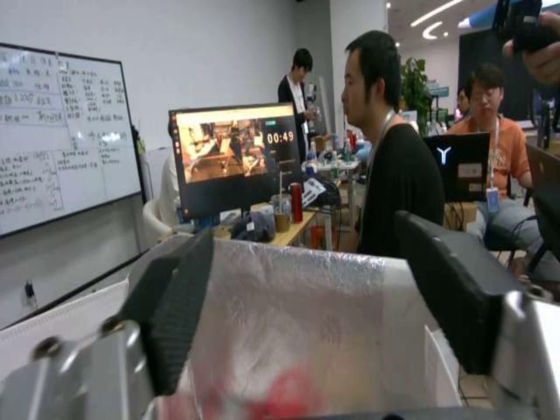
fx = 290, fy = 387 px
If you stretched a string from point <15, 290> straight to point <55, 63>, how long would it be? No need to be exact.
Approximately 123 cm
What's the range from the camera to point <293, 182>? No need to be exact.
Approximately 145 cm
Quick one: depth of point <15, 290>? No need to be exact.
Approximately 195 cm
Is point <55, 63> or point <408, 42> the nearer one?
Point <55, 63>
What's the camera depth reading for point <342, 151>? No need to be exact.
Approximately 260 cm
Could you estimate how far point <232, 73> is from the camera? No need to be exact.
Approximately 413 cm
